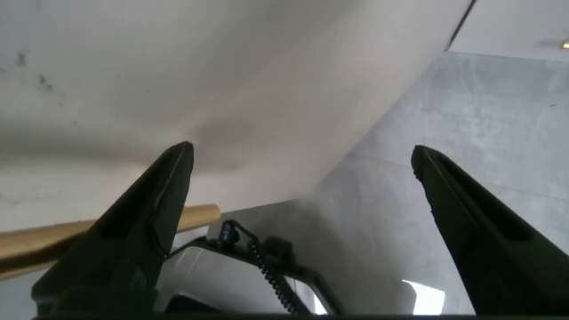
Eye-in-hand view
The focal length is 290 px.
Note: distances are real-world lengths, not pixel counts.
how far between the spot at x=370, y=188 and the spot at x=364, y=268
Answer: 19.0 cm
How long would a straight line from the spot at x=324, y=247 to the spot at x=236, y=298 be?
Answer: 27.2 cm
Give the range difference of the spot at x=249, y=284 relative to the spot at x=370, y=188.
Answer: -17.8 cm
